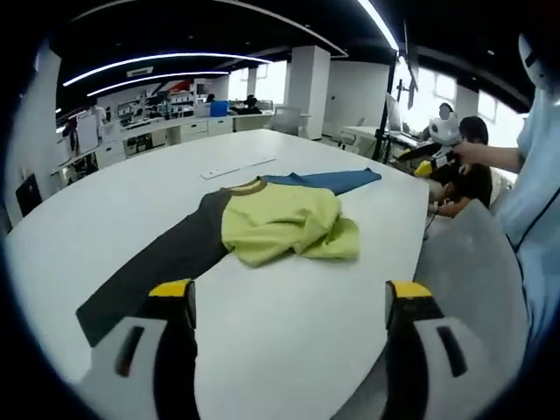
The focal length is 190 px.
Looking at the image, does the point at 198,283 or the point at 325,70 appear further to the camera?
the point at 325,70

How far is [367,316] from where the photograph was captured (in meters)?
0.203

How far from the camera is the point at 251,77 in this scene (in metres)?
5.338

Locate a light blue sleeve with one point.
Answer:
[528, 133]

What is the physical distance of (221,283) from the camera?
9.27 inches

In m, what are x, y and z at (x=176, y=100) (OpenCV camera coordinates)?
(-3.617, -3.394, 4.423)

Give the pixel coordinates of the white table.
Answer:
(105, 200)

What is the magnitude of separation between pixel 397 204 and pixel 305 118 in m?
3.839

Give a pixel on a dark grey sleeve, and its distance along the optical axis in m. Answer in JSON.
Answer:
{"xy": [157, 267], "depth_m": 0.232}

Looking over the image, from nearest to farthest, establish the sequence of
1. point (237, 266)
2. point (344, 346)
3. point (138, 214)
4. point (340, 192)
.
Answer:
point (344, 346) → point (237, 266) → point (138, 214) → point (340, 192)

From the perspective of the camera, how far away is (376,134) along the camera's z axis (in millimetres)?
1002

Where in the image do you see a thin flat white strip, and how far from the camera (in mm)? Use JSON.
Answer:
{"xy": [237, 167], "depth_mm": 604}

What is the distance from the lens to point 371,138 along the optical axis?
78.85 inches

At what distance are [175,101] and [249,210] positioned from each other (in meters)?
6.339

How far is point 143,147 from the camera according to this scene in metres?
3.327

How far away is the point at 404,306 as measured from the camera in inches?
2.79

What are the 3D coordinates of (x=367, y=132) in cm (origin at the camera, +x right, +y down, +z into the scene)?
(99.2, -91.9, 205.3)

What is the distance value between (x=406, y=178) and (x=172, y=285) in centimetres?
85.6

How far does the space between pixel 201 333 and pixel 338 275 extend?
8.42 inches

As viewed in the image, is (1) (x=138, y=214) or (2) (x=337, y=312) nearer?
(2) (x=337, y=312)

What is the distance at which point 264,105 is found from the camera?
13.864 feet
